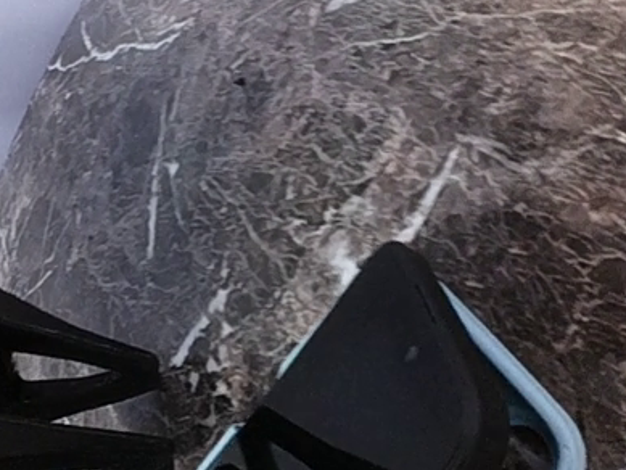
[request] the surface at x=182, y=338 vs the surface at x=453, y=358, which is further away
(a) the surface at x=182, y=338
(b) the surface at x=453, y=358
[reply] a
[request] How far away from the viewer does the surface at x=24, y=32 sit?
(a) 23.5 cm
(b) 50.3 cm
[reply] b
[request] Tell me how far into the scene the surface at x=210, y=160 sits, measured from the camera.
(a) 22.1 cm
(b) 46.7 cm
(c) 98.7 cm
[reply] a
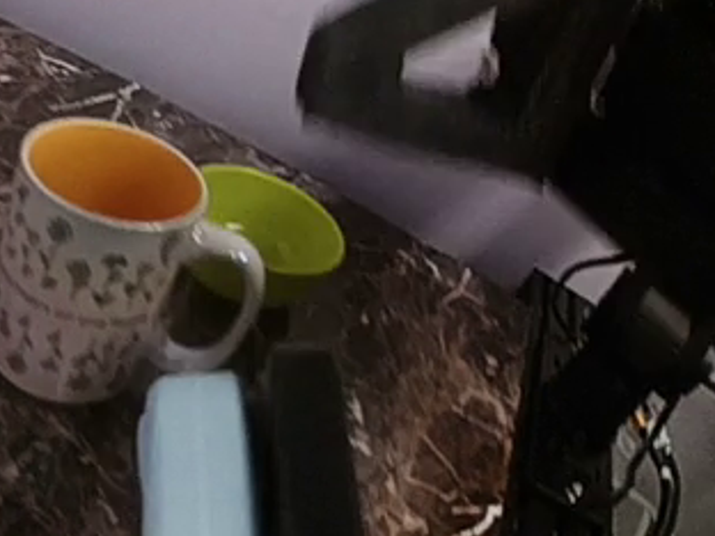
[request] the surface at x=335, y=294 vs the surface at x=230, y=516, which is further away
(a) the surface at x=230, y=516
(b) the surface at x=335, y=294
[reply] b
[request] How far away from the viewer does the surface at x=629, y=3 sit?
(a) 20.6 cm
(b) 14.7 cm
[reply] b
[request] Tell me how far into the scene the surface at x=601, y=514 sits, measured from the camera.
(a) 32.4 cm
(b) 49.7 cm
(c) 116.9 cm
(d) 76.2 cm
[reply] b
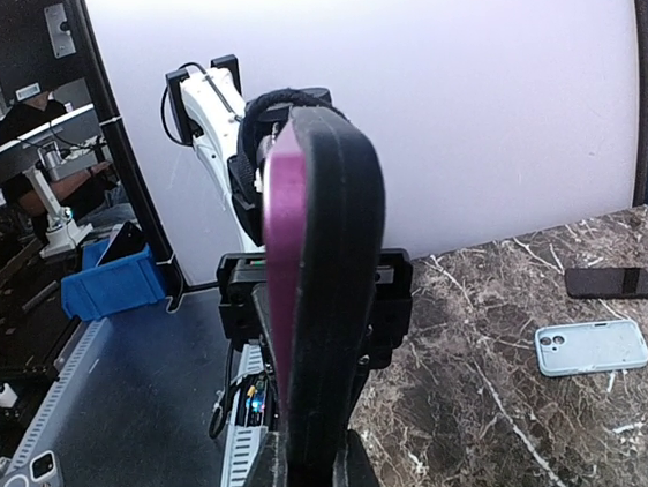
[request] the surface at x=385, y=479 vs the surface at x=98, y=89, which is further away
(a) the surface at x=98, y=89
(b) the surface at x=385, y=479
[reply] a
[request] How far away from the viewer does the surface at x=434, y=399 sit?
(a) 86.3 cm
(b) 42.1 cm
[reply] b
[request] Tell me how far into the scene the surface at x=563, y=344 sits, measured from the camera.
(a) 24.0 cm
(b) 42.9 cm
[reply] b
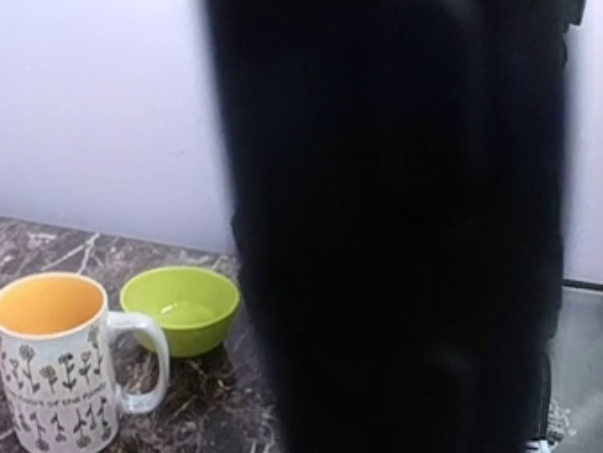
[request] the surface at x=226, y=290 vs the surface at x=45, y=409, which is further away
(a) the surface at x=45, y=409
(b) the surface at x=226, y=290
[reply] b
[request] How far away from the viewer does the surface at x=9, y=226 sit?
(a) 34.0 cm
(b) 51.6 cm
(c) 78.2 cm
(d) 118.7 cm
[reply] c
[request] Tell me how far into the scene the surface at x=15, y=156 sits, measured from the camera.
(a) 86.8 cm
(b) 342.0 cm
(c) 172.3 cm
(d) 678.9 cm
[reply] a
